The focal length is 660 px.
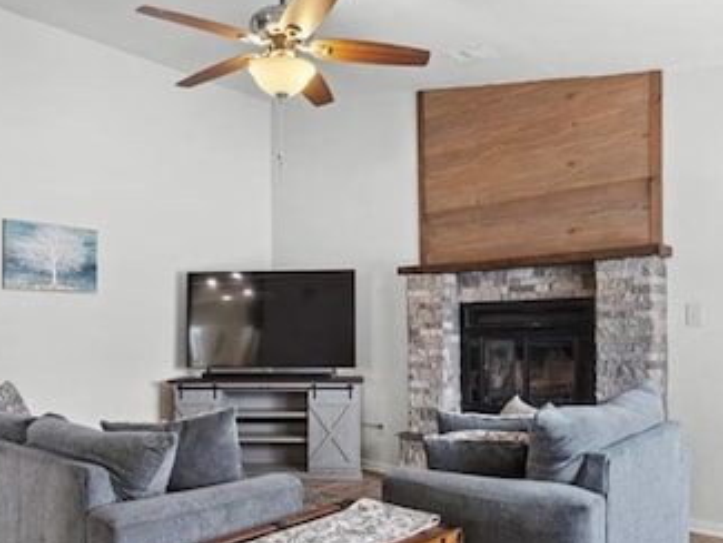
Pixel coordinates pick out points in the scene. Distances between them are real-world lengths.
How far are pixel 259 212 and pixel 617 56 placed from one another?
304 cm

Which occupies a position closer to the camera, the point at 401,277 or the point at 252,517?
the point at 252,517

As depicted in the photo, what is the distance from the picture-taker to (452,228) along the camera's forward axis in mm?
5038

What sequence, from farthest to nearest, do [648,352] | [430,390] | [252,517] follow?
[430,390], [648,352], [252,517]

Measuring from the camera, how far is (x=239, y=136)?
577cm

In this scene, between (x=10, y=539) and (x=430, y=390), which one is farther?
(x=430, y=390)

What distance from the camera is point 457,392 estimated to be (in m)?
5.02

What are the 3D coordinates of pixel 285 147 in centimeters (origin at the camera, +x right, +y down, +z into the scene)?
(-68, -107, 590)

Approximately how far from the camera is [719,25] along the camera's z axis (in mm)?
3720

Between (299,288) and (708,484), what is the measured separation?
3.07 m

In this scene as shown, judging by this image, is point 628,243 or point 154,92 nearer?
point 628,243

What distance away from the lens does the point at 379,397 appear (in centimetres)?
524

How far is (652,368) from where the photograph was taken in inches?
162

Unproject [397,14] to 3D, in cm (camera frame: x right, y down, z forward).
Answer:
(19, -145, 391)

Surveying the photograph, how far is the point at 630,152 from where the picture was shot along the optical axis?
4378 millimetres

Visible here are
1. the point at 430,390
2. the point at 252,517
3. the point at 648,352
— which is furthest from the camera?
the point at 430,390

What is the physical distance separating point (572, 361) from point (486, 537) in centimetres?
265

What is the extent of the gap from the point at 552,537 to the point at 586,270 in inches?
111

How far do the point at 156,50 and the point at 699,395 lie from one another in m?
4.25

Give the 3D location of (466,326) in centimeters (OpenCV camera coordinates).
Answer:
(78, 42, 505)

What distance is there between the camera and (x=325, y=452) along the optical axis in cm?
491

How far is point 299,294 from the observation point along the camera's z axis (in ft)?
17.3

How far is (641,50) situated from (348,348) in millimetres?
2790
